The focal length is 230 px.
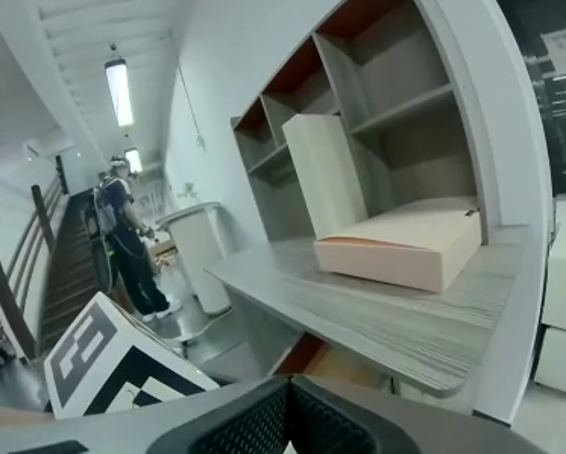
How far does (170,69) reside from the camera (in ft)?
6.407

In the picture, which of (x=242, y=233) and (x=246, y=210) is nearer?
(x=246, y=210)

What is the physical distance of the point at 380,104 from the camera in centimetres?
53.0

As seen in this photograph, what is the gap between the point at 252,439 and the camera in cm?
6.2

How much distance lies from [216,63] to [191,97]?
0.591 metres

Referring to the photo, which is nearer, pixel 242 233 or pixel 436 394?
pixel 436 394

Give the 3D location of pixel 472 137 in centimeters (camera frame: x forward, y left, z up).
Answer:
(29.4, -29.9, 15.5)

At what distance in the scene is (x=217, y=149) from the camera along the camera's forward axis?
154.5 centimetres

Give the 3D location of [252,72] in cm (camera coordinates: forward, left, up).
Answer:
(94.3, 14.0, 69.1)

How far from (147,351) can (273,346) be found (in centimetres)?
103.1

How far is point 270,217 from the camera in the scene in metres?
1.057

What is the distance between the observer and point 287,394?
0.087 meters

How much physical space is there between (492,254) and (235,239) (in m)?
1.679

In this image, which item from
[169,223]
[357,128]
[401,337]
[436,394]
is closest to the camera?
[436,394]

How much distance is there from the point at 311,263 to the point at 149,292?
5.875ft

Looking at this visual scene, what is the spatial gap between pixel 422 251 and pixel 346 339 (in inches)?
5.43

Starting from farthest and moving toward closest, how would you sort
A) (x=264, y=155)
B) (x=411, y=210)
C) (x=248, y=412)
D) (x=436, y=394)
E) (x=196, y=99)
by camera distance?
(x=196, y=99) > (x=264, y=155) > (x=411, y=210) > (x=436, y=394) > (x=248, y=412)

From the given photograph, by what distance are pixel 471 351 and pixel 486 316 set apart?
5.4 cm

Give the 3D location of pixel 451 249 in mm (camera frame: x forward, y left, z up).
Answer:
(238, -206, -23)

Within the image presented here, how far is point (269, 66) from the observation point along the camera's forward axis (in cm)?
84.3

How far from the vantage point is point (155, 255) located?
191.7cm

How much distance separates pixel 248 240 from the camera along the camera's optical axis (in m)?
1.594

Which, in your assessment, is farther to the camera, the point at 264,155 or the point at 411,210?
the point at 264,155
